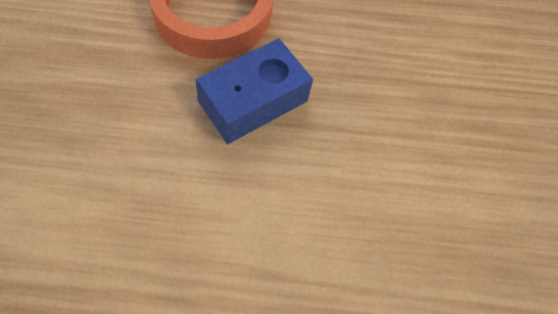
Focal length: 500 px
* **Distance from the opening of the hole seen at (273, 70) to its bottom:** 0.8 cm
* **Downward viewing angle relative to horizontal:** 64 deg
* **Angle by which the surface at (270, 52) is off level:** 0 deg
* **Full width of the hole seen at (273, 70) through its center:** 2.1 cm
